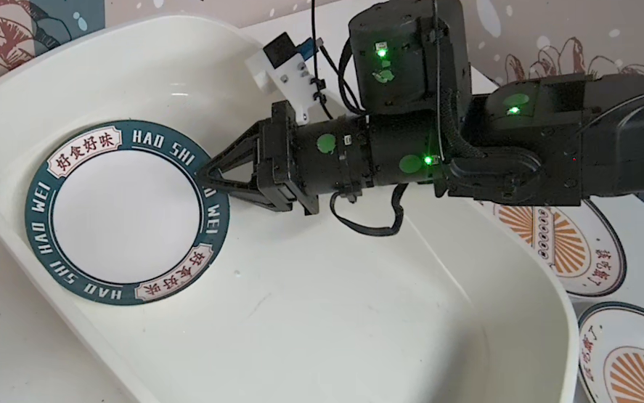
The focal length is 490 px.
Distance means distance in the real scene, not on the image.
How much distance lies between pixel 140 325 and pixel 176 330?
2.9 cm

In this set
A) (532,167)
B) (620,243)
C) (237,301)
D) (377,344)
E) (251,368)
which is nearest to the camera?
(532,167)

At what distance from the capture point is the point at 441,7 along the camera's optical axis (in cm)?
34.7

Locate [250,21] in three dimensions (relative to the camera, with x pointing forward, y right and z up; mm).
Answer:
(711, -109, 241)

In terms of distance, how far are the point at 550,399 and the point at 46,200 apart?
1.352 ft

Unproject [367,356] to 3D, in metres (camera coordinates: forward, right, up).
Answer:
(0.443, 0.033, -0.125)

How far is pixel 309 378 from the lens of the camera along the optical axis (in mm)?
406

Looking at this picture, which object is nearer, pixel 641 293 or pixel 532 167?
pixel 532 167

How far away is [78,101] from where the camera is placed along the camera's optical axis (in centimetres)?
43.3

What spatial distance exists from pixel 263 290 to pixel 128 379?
0.185m

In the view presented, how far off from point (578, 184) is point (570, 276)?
0.296 m

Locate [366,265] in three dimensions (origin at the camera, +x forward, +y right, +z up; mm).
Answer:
(504, 36, -59)

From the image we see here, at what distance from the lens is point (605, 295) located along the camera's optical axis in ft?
2.036

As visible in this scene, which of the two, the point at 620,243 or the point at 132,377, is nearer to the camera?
the point at 132,377

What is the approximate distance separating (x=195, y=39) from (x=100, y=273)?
0.260m

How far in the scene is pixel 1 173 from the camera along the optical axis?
371 millimetres

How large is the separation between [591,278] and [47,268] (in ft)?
1.870

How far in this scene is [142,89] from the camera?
1.636 ft

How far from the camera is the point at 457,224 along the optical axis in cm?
49.1

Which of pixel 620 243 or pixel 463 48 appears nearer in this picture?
pixel 463 48

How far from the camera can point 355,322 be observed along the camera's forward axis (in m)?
0.458

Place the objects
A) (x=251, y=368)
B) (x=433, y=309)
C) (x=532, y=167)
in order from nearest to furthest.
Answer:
(x=532, y=167)
(x=251, y=368)
(x=433, y=309)

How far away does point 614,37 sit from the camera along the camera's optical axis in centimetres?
78.2
